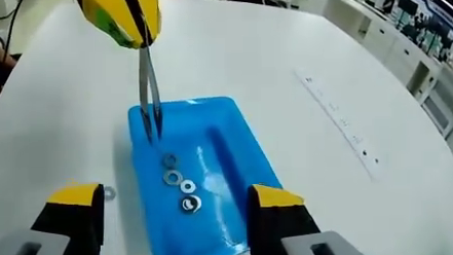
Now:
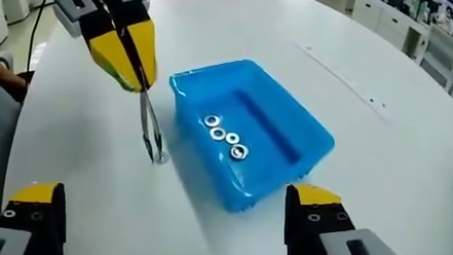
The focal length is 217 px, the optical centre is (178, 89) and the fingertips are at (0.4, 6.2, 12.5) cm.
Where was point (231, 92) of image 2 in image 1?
[202, 129]
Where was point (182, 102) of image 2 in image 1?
[138, 140]
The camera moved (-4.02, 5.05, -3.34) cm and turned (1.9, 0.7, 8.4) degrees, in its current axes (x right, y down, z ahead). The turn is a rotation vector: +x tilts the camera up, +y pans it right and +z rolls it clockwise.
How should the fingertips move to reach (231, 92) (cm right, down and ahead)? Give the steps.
Match in image 1: (202, 129)
Lens distortion: small
Corrected for the turn = (202, 129) rotated by (-1.9, -0.7, -8.4) degrees = (206, 133)
Disparity in y = 133 - 92 = 41 px
Pixels from centre = 133 - 89 = 44 px
Depth = (focal length · move down - pixels from centre · move ahead) / disparity = (217 · 5.05 - 44 · (-3.34)) / 41 = (1095.85 - (-146.96)) / 41 = 1242.81 / 41 = 30.3 cm
Right of the camera ≈ 7.6 cm
Down from the camera ≈ 0.4 cm
Offset = (right, down, depth) - fingertips = (7.6, 0.4, 30.3) - (0.4, 6.2, 12.5) = (7.2, -5.8, 17.8) cm
Would the fingertips close on that exact spot? no
